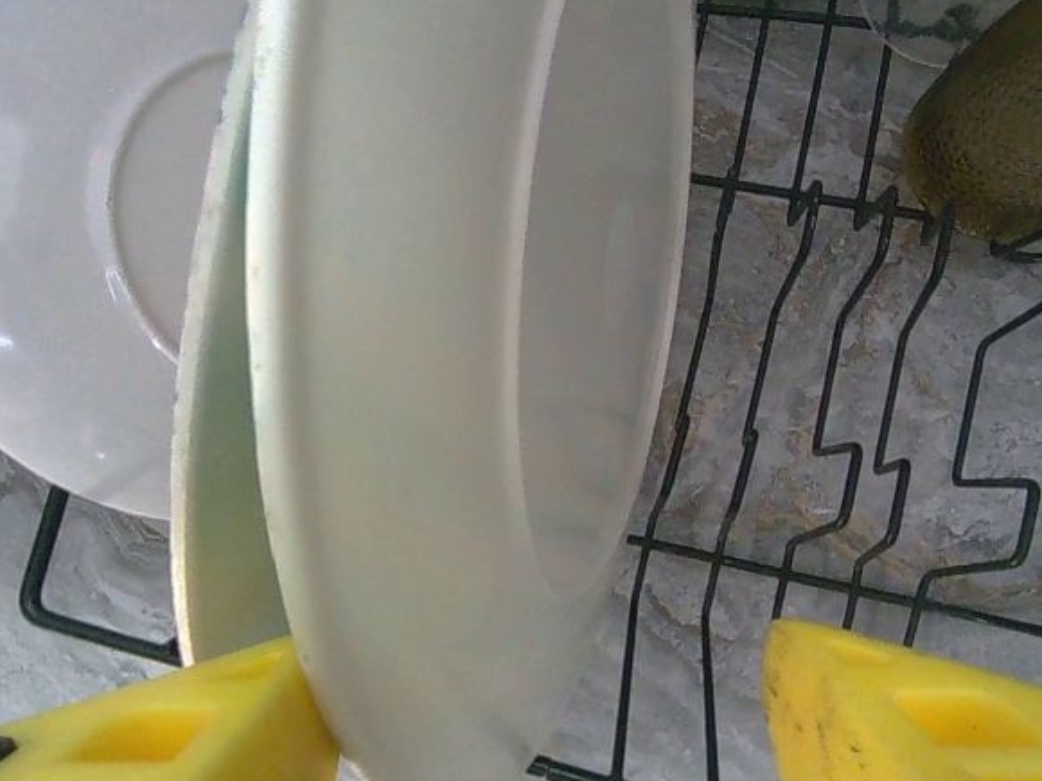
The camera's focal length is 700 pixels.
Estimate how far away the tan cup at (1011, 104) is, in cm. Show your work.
Real size ≈ 7.5 cm
Edge pixels: (1011, 9), (1011, 239)
Apparent size = 239 − 9 = 230 px
Distance = focal length × real size / apparent size = 700 × 7.5 / 230 = 22.8 cm
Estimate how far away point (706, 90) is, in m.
0.32
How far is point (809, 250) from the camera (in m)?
0.30
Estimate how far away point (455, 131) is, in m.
0.08
